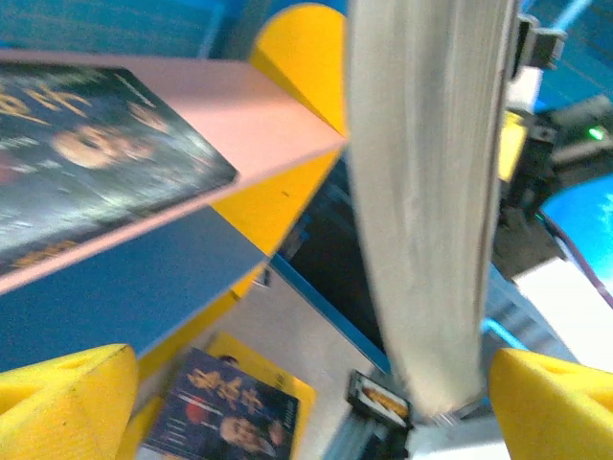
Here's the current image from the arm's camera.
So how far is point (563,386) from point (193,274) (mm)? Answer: 557
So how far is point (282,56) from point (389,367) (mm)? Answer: 694
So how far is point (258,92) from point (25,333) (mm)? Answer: 397
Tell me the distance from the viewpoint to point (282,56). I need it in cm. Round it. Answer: 55
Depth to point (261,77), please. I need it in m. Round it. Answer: 0.56
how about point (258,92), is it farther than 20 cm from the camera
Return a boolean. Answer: True
